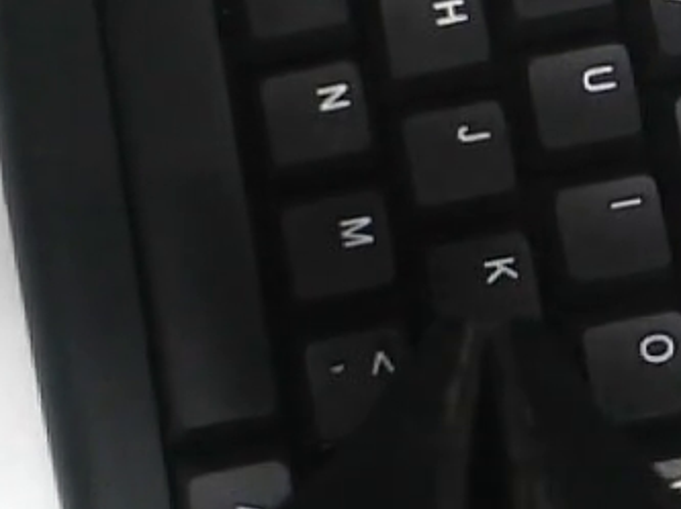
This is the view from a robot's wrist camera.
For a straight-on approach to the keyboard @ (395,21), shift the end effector 12mm to the left and 43mm up.
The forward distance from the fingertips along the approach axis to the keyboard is 41mm.
